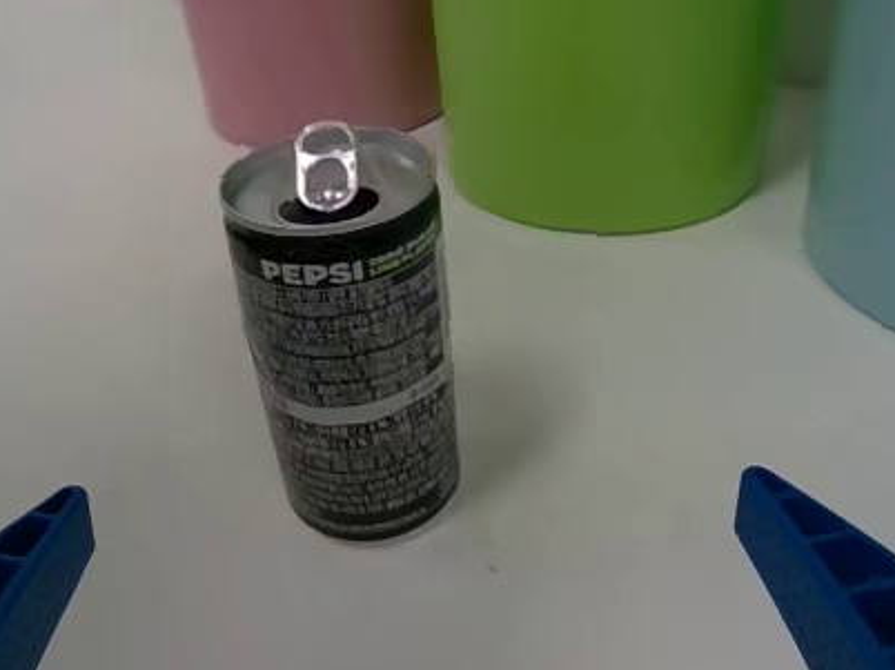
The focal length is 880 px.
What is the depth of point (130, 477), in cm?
27.2
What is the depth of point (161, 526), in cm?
25.5
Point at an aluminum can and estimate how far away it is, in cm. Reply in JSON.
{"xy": [343, 350], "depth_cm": 20.4}
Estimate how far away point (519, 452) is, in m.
0.27
